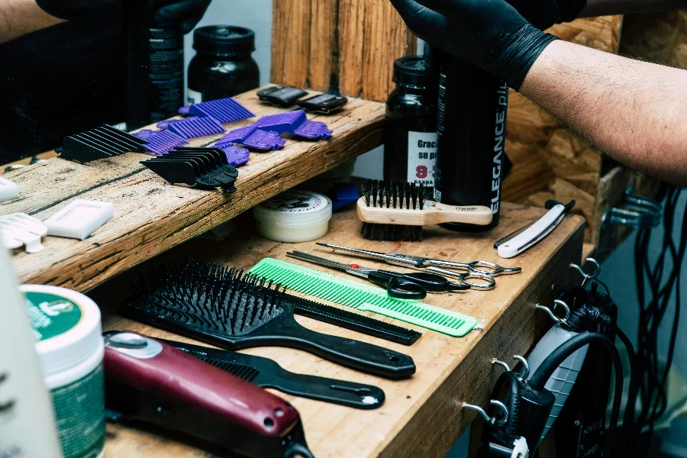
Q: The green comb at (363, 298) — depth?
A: 33.4 inches
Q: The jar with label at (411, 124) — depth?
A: 39.1 inches
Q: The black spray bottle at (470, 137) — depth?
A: 36.7 inches
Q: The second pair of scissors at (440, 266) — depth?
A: 35.5 inches
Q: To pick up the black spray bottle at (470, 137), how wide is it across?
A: 2.2 inches
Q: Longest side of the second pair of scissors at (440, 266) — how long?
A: 6.7 inches
